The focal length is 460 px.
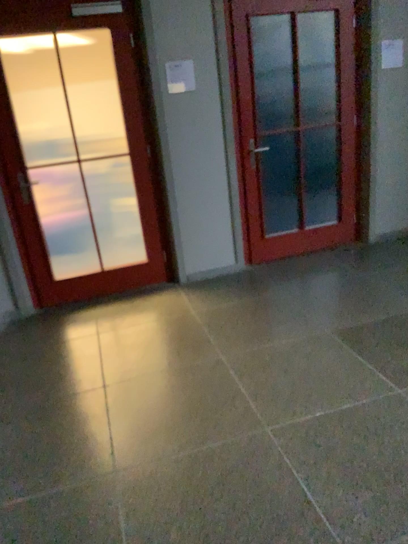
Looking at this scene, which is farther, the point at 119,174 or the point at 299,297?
the point at 119,174

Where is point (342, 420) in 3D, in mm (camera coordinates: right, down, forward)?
(625, 695, 2059)

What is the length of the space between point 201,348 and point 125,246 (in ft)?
4.26

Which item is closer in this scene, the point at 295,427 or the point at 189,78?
the point at 295,427

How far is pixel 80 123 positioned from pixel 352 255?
8.28 ft

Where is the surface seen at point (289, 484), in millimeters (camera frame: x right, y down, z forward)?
(330, 839, 1761)

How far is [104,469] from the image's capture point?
1.94m

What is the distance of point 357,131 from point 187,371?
8.85ft

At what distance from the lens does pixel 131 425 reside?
7.22ft

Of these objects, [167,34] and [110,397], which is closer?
[110,397]

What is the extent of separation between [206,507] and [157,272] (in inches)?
93.4

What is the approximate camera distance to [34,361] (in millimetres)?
2904

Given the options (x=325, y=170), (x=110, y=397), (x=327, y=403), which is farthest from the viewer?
(x=325, y=170)

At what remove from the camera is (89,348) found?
117 inches

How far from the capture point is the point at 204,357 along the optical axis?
8.95 ft

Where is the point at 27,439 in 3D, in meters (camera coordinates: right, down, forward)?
(-0.84, 0.83, 2.18)

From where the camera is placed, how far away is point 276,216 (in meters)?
4.10

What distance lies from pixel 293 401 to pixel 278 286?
145 cm

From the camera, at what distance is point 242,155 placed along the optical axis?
3.78 metres

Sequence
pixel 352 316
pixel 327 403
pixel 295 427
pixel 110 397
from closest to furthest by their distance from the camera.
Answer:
pixel 295 427
pixel 327 403
pixel 110 397
pixel 352 316

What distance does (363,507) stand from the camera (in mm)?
1628

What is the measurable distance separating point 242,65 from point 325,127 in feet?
3.00

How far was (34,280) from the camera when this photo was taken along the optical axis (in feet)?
11.8
